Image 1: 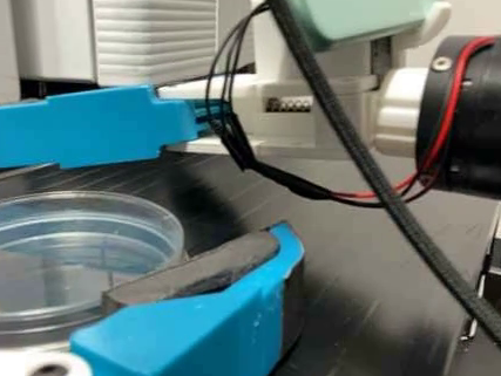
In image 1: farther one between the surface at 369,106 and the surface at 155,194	the surface at 155,194
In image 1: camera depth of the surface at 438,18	0.224m
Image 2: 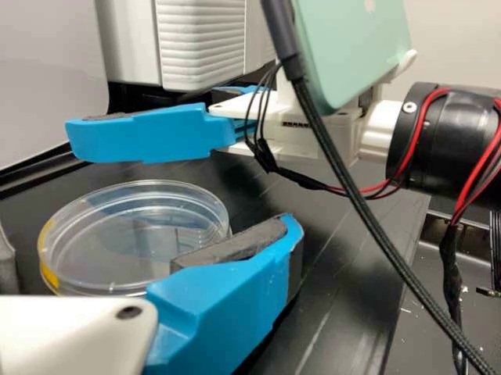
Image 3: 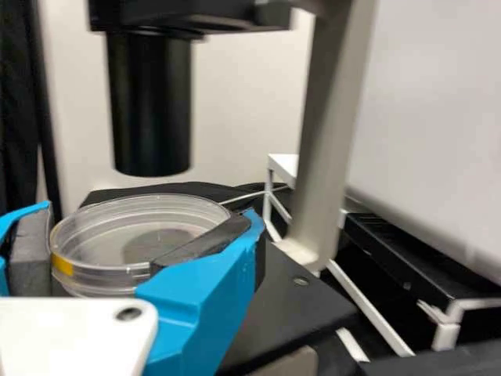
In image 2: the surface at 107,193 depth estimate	0.218m
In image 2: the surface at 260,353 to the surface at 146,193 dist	0.124m
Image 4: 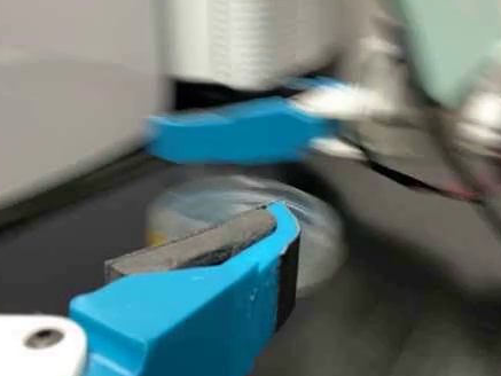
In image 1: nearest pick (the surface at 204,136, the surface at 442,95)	the surface at 442,95
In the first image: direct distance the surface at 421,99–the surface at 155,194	0.160m
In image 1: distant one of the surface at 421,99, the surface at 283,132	the surface at 283,132
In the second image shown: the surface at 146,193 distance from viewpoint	0.226m
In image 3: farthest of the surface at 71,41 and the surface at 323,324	the surface at 71,41
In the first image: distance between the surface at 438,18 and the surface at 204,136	0.111m
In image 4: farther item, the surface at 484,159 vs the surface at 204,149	the surface at 204,149
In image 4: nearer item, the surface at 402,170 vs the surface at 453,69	the surface at 453,69
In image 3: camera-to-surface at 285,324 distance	0.209m
